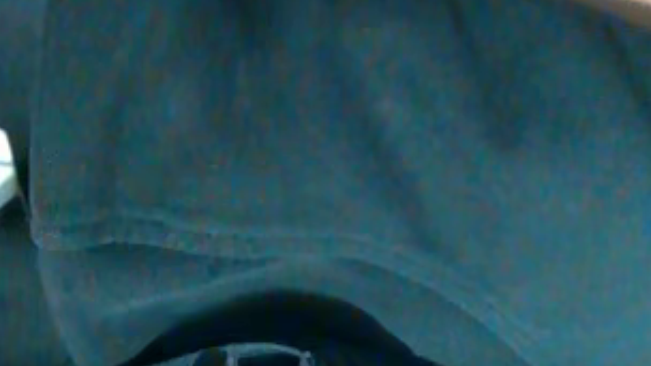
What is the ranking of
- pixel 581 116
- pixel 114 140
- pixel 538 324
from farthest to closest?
pixel 538 324 → pixel 581 116 → pixel 114 140

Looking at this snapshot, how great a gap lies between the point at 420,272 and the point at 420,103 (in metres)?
0.047

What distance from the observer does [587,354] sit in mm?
210

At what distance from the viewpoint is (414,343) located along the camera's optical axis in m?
0.200

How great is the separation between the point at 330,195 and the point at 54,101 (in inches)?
2.47

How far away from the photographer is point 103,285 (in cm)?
15.3

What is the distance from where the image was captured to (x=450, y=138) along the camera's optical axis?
163mm

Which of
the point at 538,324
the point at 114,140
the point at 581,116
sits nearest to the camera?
the point at 114,140

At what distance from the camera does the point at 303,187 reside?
0.508 feet

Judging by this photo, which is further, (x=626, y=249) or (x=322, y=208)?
(x=626, y=249)

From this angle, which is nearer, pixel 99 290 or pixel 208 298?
pixel 99 290

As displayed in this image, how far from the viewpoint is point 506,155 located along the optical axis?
0.167 meters

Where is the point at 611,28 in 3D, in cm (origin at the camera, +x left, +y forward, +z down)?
(-7.2, 18.1, -3.9)

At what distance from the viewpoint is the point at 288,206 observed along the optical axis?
0.506ft

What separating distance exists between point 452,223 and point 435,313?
0.107 ft

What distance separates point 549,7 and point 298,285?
3.69 inches

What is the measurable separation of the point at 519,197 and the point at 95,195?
10.0 centimetres

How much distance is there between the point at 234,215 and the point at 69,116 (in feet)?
0.132

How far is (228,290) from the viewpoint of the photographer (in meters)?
0.176

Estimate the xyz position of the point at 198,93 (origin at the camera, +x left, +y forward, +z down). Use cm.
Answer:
(2.7, 14.2, -1.9)

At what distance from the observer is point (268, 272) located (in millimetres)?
178

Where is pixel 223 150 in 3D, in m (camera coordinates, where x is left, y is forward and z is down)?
(0.022, 0.147, -0.007)

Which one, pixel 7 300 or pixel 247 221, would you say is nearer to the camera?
pixel 247 221
